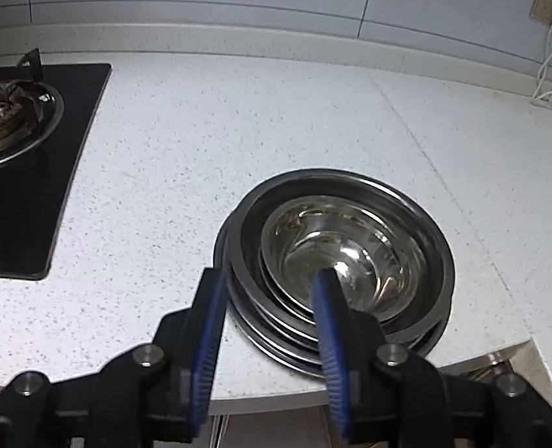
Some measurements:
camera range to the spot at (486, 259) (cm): 40.0
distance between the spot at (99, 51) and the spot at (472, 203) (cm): 62.0
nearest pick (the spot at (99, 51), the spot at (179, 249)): spot at (179, 249)
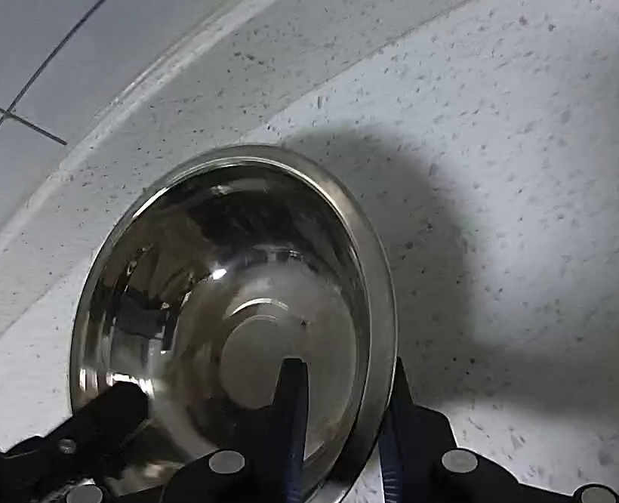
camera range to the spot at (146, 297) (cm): 17.0
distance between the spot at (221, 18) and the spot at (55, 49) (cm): 6.5
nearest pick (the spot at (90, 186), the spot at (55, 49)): spot at (55, 49)
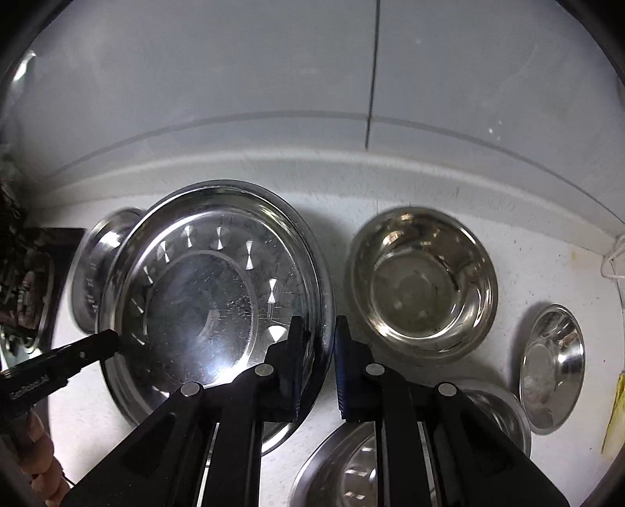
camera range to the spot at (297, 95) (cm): 15.6
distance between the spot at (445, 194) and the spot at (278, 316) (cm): 19.9
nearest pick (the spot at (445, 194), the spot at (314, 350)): spot at (314, 350)
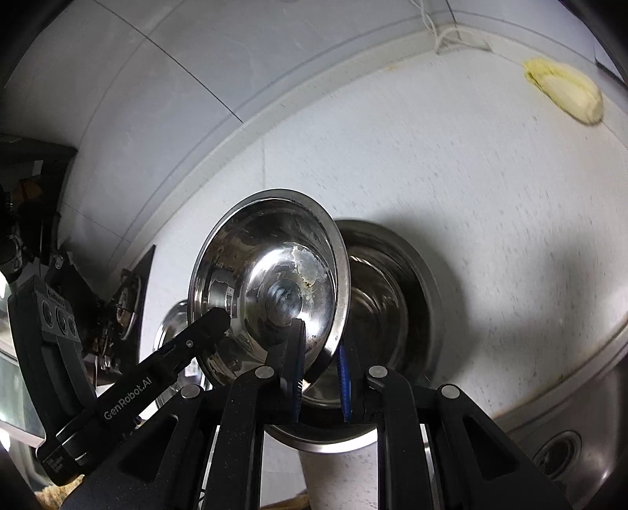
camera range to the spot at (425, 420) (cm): 6.4
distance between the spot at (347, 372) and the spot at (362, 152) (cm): 27.9
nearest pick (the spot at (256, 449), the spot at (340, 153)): spot at (256, 449)
